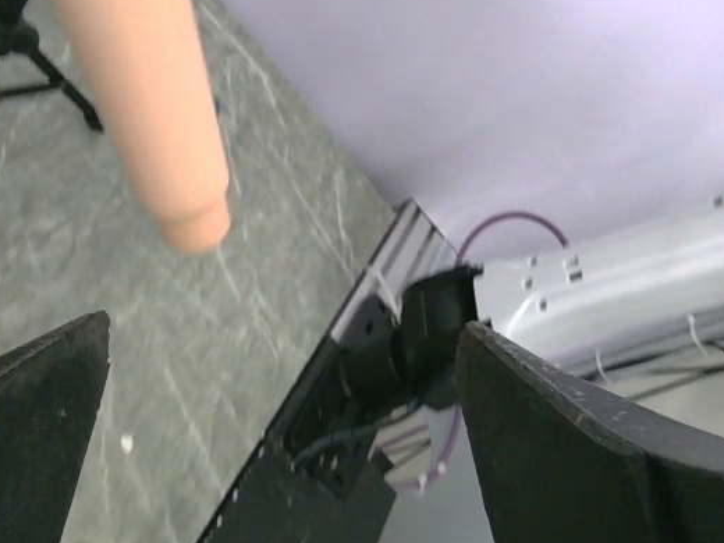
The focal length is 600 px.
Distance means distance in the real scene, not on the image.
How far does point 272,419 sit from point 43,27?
0.35 metres

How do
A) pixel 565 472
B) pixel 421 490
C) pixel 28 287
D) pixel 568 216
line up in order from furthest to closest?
pixel 568 216
pixel 421 490
pixel 28 287
pixel 565 472

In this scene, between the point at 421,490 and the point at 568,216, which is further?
the point at 568,216

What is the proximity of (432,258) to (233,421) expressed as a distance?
36.8cm

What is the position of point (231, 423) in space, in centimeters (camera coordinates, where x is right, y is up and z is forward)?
(-9.2, -10.7, 41.6)

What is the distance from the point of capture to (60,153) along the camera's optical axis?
403mm

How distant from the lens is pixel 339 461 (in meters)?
0.46

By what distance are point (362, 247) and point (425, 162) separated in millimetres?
151

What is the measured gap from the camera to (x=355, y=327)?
1.806 feet

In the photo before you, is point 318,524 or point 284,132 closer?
point 318,524

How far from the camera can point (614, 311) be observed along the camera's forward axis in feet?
1.24

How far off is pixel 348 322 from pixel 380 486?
144 mm

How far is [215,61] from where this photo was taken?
57.7 cm

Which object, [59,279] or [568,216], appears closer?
[59,279]

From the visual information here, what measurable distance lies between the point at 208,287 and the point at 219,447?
4.73 inches

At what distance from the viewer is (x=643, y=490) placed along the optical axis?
71mm

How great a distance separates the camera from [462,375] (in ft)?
0.48

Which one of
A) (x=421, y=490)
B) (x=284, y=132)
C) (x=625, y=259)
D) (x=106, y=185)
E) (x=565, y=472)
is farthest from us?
(x=284, y=132)

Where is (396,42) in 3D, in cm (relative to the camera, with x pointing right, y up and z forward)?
(3.5, 24.7, 64.8)

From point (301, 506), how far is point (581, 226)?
452mm

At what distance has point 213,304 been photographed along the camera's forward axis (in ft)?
1.48

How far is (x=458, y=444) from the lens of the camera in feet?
1.95

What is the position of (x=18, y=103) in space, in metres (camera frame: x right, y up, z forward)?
(-0.239, 0.117, 0.394)
